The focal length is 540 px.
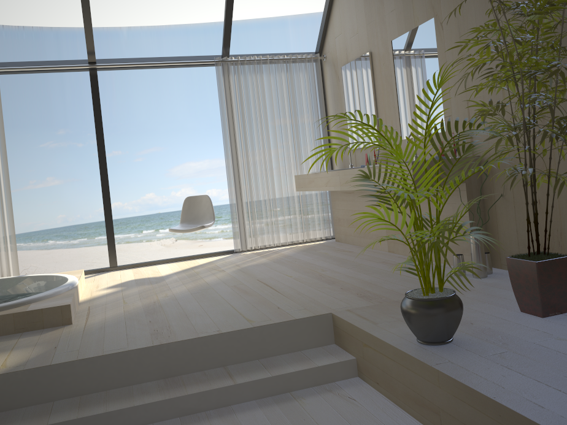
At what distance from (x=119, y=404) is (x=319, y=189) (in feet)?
10.3

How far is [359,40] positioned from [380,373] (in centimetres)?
360

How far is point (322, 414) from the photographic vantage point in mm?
2386

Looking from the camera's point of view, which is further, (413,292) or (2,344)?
(2,344)

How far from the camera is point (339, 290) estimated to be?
3533mm

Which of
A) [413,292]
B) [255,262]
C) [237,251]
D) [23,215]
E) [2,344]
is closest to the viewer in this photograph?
[413,292]

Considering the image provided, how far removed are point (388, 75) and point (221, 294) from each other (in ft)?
7.98

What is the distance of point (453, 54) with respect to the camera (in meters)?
3.85

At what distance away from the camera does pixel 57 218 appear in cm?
1474

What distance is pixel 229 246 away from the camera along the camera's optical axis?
52.7 ft

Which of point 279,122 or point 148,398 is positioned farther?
point 279,122

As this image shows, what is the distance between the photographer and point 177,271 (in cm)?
503

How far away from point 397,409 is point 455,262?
1.50 meters

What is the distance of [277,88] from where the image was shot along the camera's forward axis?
5914 mm

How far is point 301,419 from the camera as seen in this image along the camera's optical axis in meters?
2.36

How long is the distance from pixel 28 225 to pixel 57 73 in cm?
419

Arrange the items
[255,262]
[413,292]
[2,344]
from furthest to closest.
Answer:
[255,262], [2,344], [413,292]

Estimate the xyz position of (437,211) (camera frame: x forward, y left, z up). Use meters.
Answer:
(2.33, -0.66, 0.00)

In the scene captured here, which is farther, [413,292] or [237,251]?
[237,251]

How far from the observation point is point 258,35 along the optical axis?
1580 cm

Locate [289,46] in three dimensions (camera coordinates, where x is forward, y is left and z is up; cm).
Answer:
(1584, -19, 493)

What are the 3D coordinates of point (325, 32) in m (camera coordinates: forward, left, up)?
(5.90, -0.46, 1.98)

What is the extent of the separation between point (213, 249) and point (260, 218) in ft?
34.1
